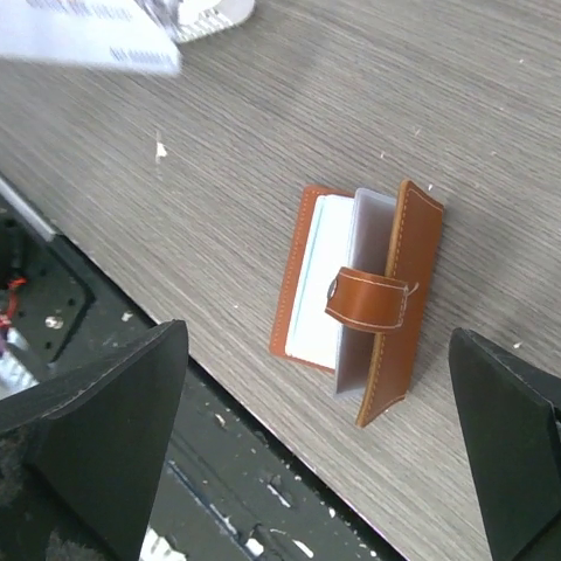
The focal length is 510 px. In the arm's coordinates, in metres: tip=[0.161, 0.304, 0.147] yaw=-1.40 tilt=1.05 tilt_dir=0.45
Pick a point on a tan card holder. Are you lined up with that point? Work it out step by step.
Tan card holder: at (357, 299)
Where the gripper would land, going straight down: (394, 338)
Gap right in the image ≈ -0.007 m
Gap up in the image ≈ 0.015 m
Image right, in the arm's axes = (cos(yaw), sin(yaw)) = (cos(-1.40), sin(-1.40)) = (0.170, -0.985)
Image up, in the arm's axes = (-sin(yaw), cos(yaw)) = (0.985, 0.170)
Move = gap right × image right + gap up × image up = -0.007 × (0.170, -0.985) + 0.015 × (0.985, 0.170) = (0.014, 0.009) m
Target = tip + move = (0.161, 0.304) + (0.014, 0.009) = (0.175, 0.313) m
Length of the move = √(0.014² + 0.009²) = 0.017 m
Lined up (within 0.02 m)? 0.017 < 0.02, so yes
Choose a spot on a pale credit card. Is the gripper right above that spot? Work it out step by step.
Pale credit card: at (59, 41)
Where the gripper would land, going straight down: (394, 338)
Gap right in the image ≈ -0.122 m
Gap up in the image ≈ 0.127 m
Image right, in the arm's axes = (cos(yaw), sin(yaw)) = (cos(-1.40), sin(-1.40)) = (0.170, -0.985)
Image up, in the arm's axes = (-sin(yaw), cos(yaw)) = (0.985, 0.170)
Move = gap right × image right + gap up × image up = -0.122 × (0.170, -0.985) + 0.127 × (0.985, 0.170) = (0.104, 0.142) m
Target = tip + move = (0.161, 0.304) + (0.104, 0.142) = (0.265, 0.446) m
Length of the move = √(0.104² + 0.142²) = 0.176 m
Lined up (within 0.02 m)? 0.176 ≥ 0.02, so no
